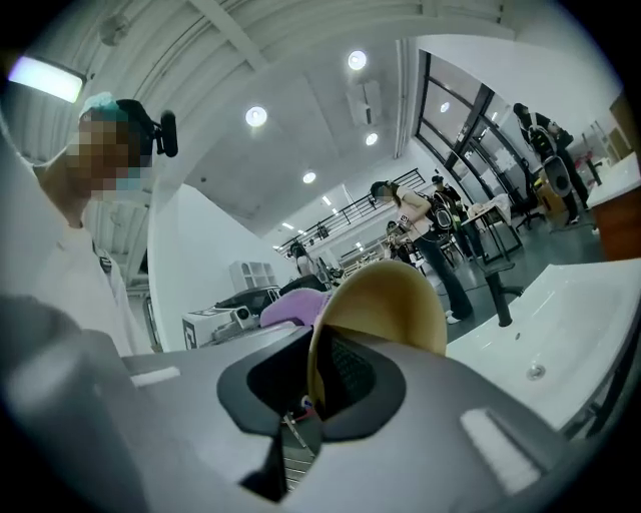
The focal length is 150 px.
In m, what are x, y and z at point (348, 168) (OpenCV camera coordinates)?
(1.378, -3.720, 6.256)

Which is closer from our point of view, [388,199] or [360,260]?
[388,199]

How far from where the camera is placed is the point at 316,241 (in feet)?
22.048

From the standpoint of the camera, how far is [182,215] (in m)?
2.091

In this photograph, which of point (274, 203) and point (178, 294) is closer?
point (178, 294)

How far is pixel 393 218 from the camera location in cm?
552.1

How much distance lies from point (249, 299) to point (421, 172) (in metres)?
7.214

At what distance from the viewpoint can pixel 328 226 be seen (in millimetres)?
6765

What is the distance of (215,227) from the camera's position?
2.784m

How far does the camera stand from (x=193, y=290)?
1793 millimetres

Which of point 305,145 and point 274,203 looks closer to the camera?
point 305,145

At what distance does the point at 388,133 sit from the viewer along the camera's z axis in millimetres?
4925

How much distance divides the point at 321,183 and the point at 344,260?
11.843ft

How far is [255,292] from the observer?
1.152 metres

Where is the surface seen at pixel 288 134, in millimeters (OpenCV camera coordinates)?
(-913, -3755, 4127)

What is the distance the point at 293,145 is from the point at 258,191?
7.652 feet

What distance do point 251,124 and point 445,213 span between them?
4705 millimetres

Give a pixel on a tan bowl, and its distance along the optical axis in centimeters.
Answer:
(386,301), 12.7 centimeters
